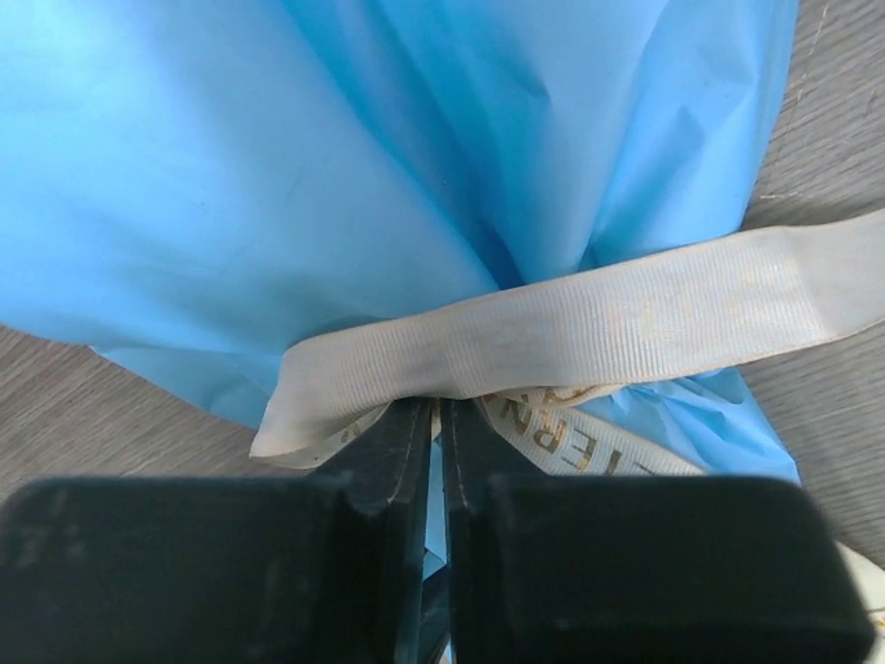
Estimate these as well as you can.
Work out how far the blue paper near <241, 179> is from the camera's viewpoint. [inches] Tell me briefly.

About 4.6 in.

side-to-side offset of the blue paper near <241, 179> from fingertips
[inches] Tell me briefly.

That's 1.6 in to the left.

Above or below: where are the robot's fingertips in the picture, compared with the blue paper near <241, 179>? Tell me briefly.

The robot's fingertips appear below the blue paper near <241, 179> in the picture.

